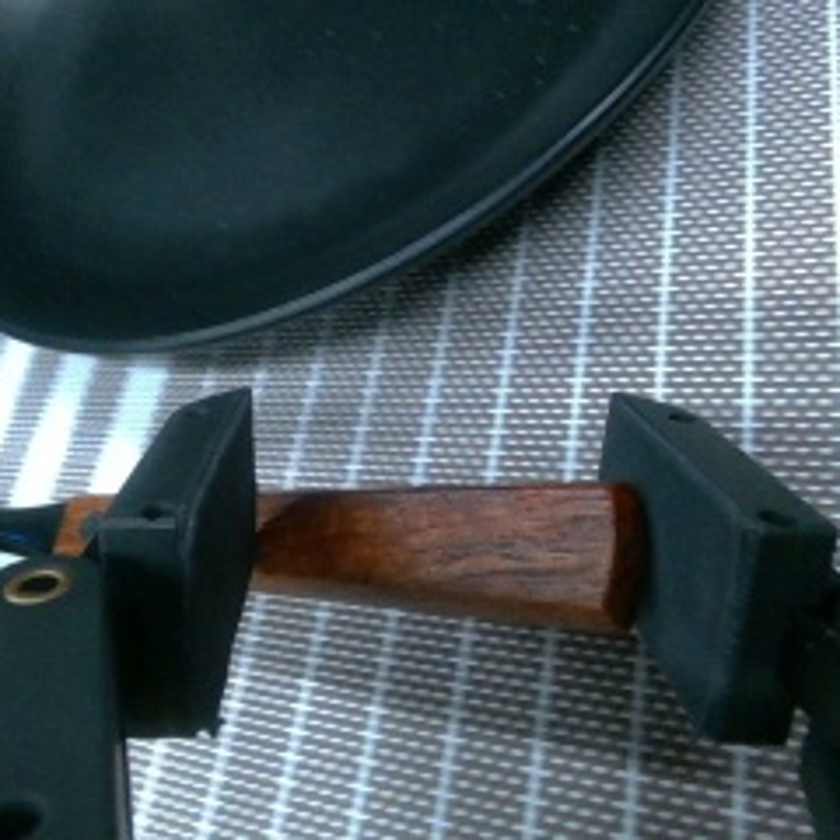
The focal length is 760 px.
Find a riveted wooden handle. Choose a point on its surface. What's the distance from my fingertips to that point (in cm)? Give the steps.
Where the fingertips would meet: pixel (412, 463), depth ≈ 11.2 cm
Riveted wooden handle: pixel (519, 554), depth ≈ 10.8 cm
Forward = object depth - fingertip depth = 10.8 - 11.2 = -0.4 cm
Right of the fingertips ≈ 1.5 cm
Down from the fingertips ≈ 1.3 cm
Total distance = √(forward² + right² + down²) = √((-0.4)² + 1.5² + 1.3²) = 2.0 cm
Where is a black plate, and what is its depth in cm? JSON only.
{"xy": [201, 159], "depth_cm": 18.1}
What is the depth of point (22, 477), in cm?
17.4
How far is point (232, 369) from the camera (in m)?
0.160
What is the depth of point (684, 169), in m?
0.135
